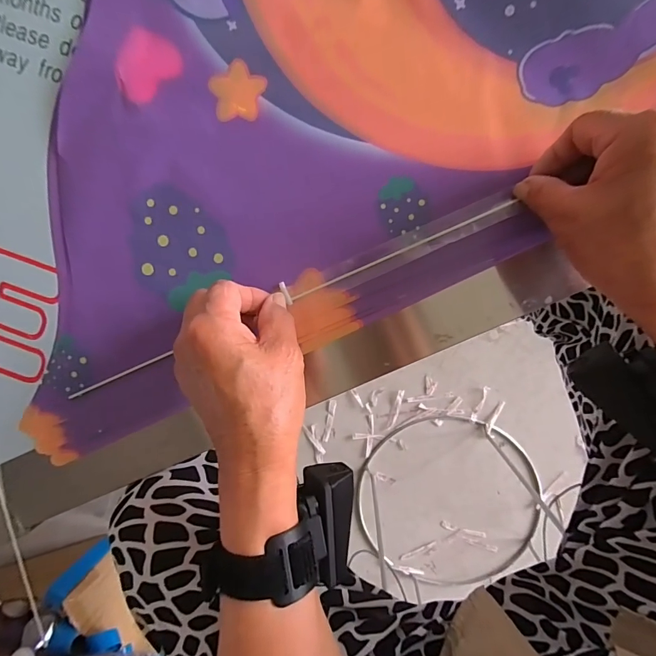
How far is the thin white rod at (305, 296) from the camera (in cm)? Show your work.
Edge pixels: (71, 397), (518, 212)
Physical size ≈ 34.5 cm
Size in pixels = √((518 - 71)² + (397 - 212)²) = 484 px
Focal length ≈ 390 px
Depth = focal length · physical size / size in pixels = 390 · 34.5 / 484 = 27.8 cm
